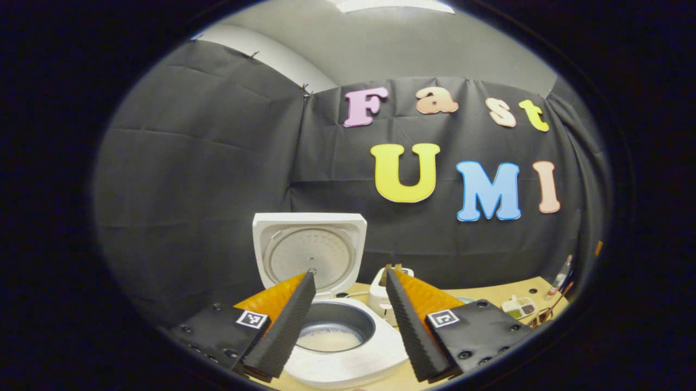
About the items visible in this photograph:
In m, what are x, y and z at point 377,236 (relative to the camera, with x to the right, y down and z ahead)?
(0.146, 0.225, 0.848)

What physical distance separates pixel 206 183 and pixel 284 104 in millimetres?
828

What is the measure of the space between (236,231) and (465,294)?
3.841 feet

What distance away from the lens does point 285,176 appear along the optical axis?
1.056m

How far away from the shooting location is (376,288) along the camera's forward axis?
0.484m

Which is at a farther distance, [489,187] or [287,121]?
[287,121]

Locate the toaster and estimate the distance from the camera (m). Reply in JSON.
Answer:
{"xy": [380, 290], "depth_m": 0.466}

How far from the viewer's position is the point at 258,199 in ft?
2.854

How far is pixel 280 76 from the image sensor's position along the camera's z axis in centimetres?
94.5

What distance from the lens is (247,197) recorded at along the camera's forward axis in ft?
2.645

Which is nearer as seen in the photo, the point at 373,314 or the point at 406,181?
the point at 373,314

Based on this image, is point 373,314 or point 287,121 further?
point 287,121

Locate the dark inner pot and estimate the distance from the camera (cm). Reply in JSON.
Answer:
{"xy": [337, 328], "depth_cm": 35.9}

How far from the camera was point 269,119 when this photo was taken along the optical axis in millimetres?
926

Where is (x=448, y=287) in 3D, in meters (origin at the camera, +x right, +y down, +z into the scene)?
(0.505, 0.515, 0.660)

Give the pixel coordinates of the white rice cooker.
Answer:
[348, 358]

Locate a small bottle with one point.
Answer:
[560, 276]

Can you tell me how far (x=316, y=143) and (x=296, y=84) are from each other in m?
0.698

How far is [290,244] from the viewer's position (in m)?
0.364

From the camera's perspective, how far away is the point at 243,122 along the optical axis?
0.758m

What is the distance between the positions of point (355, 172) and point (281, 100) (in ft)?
2.685
